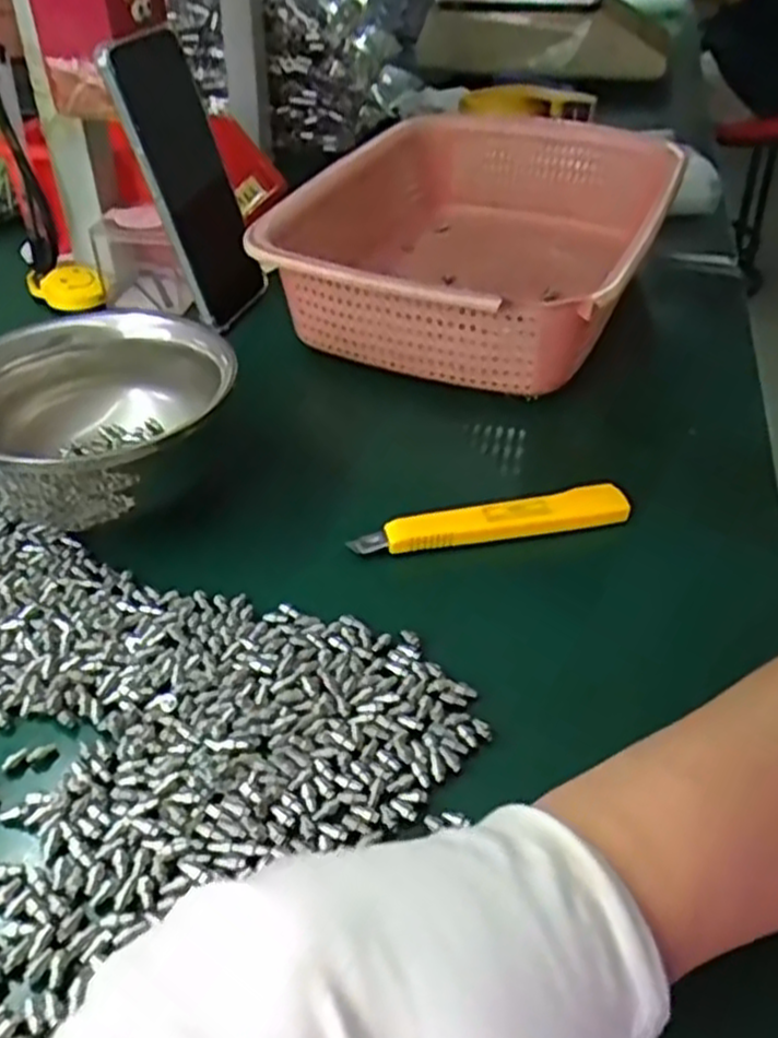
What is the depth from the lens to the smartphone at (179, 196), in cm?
51.9
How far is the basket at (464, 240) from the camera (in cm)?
54.9
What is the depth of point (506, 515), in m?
0.373
